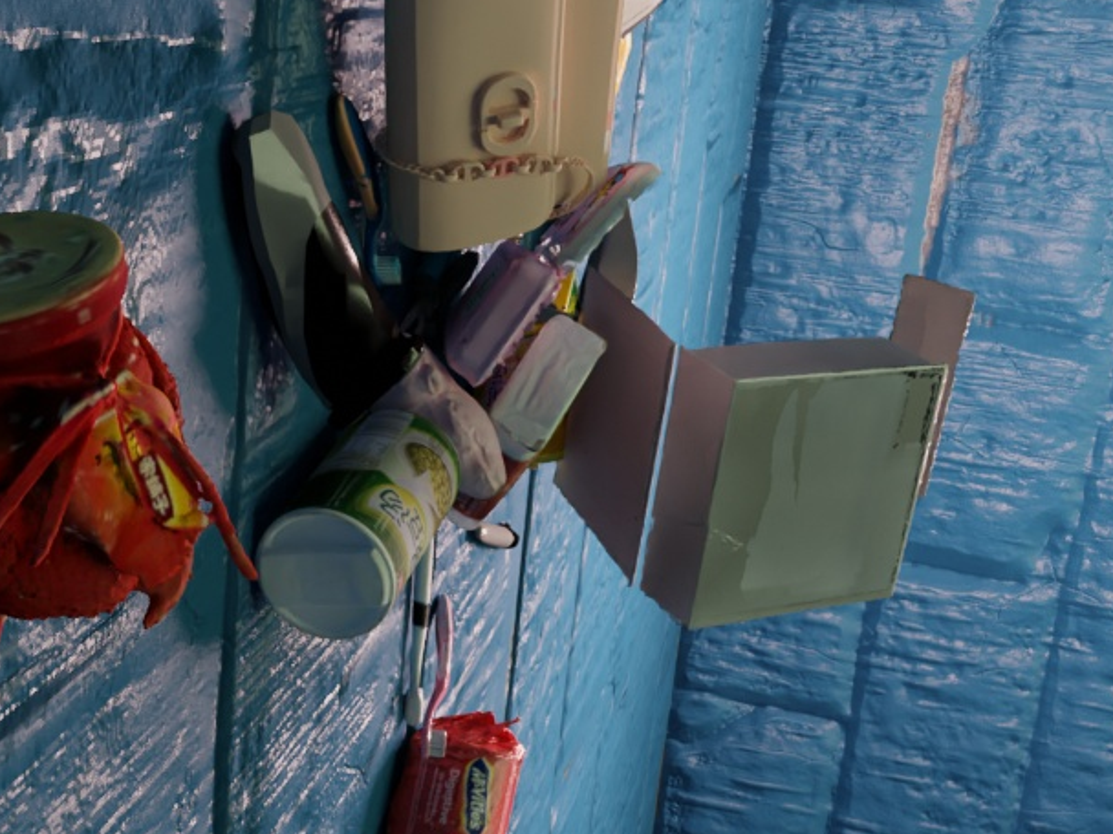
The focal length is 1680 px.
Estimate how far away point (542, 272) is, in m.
0.92
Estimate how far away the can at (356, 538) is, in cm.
80.6
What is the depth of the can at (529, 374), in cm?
113.6
